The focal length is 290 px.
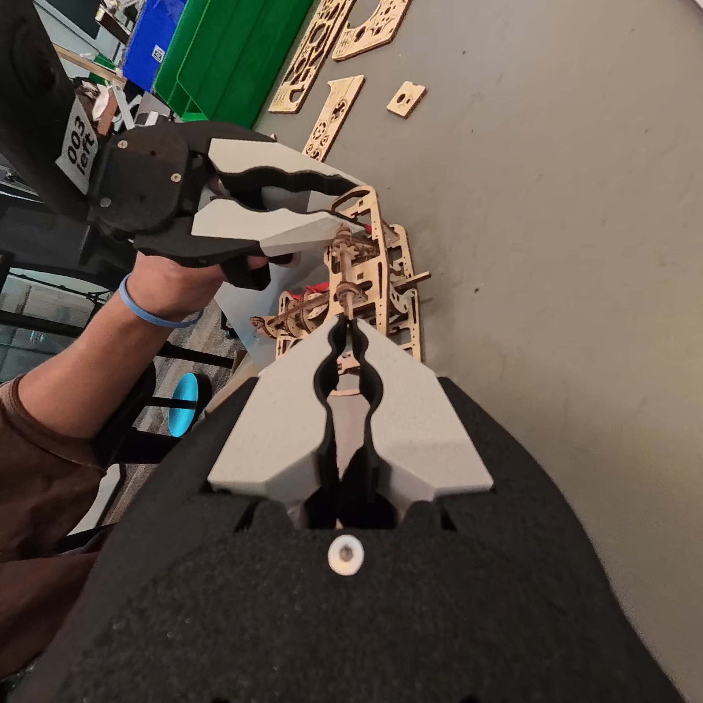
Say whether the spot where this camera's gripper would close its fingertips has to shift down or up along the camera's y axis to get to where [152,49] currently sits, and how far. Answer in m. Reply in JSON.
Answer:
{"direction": "up", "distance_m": 1.105}

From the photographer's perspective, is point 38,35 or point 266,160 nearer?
point 38,35

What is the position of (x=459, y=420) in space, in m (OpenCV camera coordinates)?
(0.029, 0.019, 0.080)

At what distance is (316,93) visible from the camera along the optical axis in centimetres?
34.5

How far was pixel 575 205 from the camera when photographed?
0.147 metres

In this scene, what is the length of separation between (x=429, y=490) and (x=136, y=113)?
2.085m

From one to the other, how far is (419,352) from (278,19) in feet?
1.704

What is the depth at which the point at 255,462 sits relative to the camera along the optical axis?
0.069 metres

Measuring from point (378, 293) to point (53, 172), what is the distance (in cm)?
17.3

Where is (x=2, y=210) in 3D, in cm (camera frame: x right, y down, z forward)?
(-131.7, -53.2, 111.2)

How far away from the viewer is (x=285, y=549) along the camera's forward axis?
50mm

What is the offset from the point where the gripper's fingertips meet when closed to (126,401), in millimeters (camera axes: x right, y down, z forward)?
(-272, 76, 205)

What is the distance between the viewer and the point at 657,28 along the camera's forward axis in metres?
0.142

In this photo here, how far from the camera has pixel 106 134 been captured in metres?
1.441

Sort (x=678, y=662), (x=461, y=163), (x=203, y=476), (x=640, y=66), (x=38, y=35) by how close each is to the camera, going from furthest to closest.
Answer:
(x=461, y=163) → (x=640, y=66) → (x=38, y=35) → (x=678, y=662) → (x=203, y=476)

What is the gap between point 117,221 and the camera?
169 millimetres

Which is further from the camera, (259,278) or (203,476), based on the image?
(259,278)

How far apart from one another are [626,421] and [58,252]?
1.554 metres

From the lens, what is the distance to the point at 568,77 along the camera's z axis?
0.164 m

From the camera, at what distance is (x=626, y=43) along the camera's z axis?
0.488 feet

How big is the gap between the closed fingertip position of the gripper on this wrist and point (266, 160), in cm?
12.0

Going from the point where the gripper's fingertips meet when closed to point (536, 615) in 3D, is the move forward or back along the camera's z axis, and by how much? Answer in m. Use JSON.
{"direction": "back", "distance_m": 0.109}

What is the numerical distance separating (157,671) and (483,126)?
26.6 centimetres

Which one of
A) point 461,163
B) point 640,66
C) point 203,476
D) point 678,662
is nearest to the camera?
point 203,476

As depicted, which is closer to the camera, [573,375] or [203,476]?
[203,476]

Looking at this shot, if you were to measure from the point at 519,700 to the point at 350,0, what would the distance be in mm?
535

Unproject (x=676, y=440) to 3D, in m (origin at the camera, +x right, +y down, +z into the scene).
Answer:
(0.119, 0.032, 0.108)
